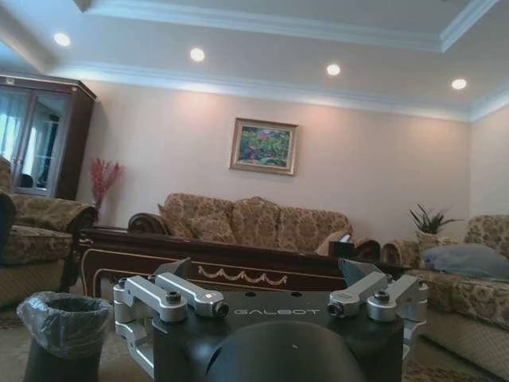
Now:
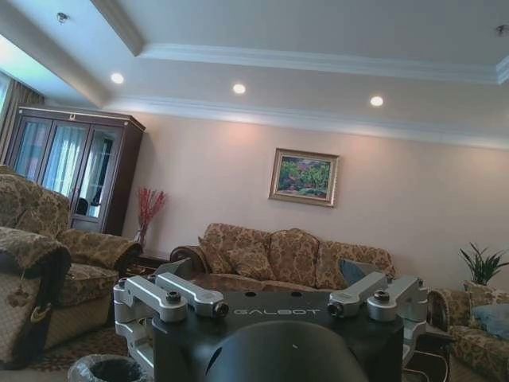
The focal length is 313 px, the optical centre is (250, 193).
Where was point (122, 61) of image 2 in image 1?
[68, 18]
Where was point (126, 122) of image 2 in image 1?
[74, 87]
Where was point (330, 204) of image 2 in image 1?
[290, 172]
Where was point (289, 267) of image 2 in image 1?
[251, 233]
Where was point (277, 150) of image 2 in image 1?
[237, 119]
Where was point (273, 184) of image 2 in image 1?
[234, 154]
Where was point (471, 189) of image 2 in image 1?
[418, 156]
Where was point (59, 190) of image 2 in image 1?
out of view
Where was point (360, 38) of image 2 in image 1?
[318, 0]
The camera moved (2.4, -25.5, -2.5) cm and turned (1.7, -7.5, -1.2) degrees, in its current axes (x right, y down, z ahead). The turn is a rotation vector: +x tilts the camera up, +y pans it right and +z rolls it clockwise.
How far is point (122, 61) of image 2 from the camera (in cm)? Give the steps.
Same point in image 1: (68, 18)
Lens distortion: small
Without the rotation = (68, 18) rotated by (-1.7, 7.5, 1.2) degrees = (125, 37)
Shift in y = 37 − 61 = -24 px
Pixels from centre = 37 − 193 = -156 px
Depth = (focal length × move down − pixels from centre × move ahead) ÷ shift = (313 × (-25.5) − (-156) × (-2.5)) ÷ (-24) = (-7981.5 − 390) ÷ (-24) = -8371.5 ÷ (-24) = 348.8 cm
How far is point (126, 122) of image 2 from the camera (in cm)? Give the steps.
Same point in image 1: (74, 87)
Lens distortion: small
Without the rotation = (74, 87) rotated by (-1.7, 7.5, 1.2) degrees = (128, 100)
Shift in y = 100 − 122 = -22 px
Pixels from centre = 100 − 193 = -93 px
Depth = (focal length × move down − pixels from centre × move ahead) ÷ shift = (313 × (-25.5) − (-93) × (-2.5)) ÷ (-22) = (-7981.5 − 232.5) ÷ (-22) = -8214 ÷ (-22) = 373.4 cm
